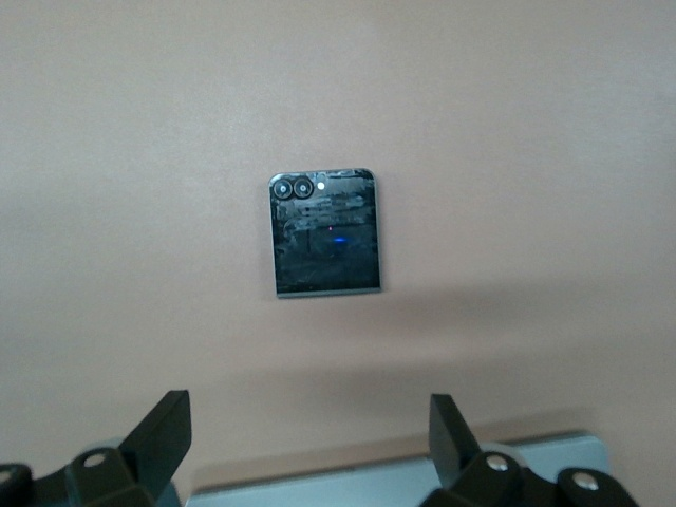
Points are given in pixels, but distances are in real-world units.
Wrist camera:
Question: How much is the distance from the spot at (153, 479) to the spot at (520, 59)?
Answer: around 30.8 centimeters

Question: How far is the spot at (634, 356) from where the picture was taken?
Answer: around 28.8 centimeters

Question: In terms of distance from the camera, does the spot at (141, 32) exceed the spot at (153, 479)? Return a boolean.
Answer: true

